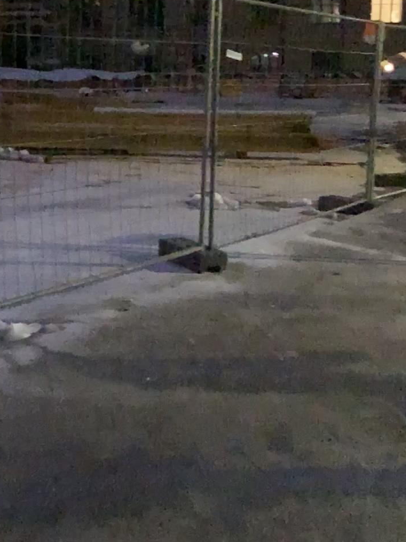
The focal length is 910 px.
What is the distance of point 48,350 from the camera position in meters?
4.73

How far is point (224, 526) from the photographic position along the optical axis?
10.00 ft

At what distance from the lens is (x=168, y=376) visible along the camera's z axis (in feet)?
14.7

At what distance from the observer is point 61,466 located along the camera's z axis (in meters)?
3.45

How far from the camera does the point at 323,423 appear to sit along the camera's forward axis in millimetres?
3985

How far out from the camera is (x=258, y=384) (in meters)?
4.42
